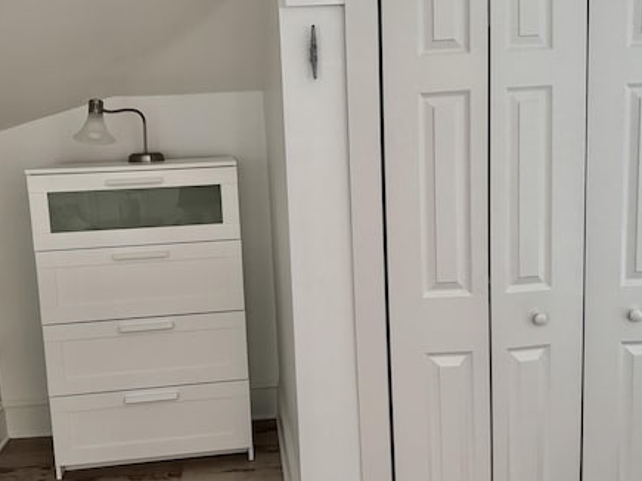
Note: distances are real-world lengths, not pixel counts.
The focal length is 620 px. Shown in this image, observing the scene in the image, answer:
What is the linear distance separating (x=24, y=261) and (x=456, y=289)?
6.35 feet

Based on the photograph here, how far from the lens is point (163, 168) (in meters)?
2.35

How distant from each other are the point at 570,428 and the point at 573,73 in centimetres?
107

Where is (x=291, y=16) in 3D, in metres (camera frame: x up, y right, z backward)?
(0.62, -0.08, -1.68)

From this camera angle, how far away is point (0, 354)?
2.80 metres

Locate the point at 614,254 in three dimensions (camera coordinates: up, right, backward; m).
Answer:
(-0.04, 0.87, -1.88)

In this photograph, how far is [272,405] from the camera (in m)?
2.96

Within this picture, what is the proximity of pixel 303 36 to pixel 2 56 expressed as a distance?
1088 mm

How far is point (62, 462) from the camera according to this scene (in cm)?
246

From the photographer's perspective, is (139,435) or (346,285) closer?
(346,285)

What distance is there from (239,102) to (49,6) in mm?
989

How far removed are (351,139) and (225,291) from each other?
98 centimetres

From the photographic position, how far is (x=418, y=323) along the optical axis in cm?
186

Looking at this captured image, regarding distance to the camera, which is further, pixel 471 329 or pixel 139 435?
pixel 139 435

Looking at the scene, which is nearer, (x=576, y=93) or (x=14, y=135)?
(x=576, y=93)

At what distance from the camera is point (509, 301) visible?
188 centimetres

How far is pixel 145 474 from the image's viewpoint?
8.37 ft

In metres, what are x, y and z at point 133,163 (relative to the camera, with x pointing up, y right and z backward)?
(0.31, -0.75, -2.48)

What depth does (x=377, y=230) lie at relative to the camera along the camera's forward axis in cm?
180

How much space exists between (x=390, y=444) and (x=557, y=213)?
85cm

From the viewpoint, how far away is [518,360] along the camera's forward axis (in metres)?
1.92
